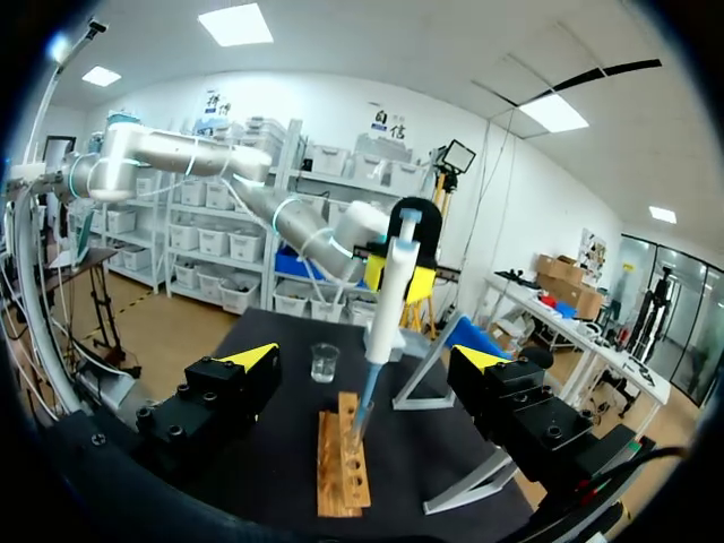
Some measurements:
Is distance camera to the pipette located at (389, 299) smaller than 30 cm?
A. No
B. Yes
B. Yes
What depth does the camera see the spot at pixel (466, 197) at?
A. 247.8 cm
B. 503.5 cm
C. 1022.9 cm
A. 247.8 cm
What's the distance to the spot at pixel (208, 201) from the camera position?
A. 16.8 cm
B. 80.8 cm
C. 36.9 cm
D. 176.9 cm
D. 176.9 cm
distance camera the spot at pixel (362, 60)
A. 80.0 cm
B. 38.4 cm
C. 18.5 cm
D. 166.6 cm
D. 166.6 cm
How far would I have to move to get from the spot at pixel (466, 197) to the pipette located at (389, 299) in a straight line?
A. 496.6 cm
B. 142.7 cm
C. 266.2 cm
C. 266.2 cm
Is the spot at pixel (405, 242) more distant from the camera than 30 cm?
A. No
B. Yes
A. No
